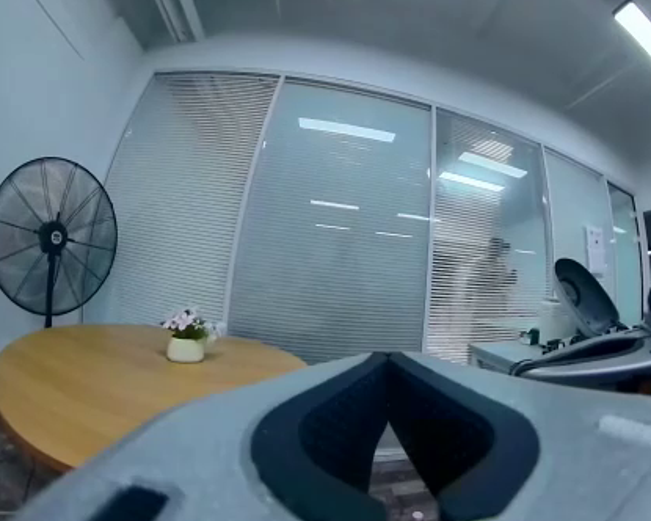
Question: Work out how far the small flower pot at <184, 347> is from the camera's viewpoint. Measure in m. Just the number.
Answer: 0.757

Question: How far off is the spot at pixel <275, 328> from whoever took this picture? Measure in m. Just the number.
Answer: 1.277

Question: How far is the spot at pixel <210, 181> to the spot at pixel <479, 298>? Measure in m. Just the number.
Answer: 1.785

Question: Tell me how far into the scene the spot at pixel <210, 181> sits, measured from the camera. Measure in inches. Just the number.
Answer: 52.6

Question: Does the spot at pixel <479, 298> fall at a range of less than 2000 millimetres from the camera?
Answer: yes

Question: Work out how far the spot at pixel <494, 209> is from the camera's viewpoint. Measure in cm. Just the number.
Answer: 133.6

